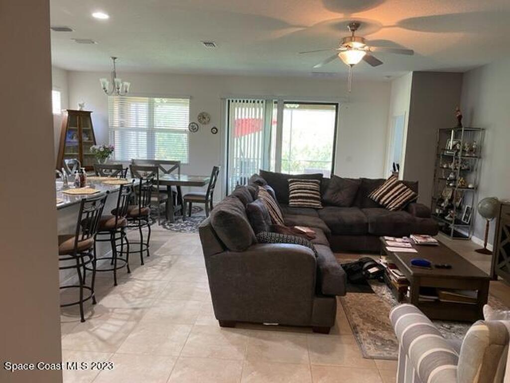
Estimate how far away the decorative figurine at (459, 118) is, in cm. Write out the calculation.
Edges: (457, 107), (460, 127)
Physical size ≈ 34.1 cm
Apparent size = sqrt((460 - 457)^2 + (127 - 107)^2) = 20 px
Focal length ≈ 380 px
Depth = focal length * physical size / apparent size = 380 * 34.1 / 20 = 647.9 cm
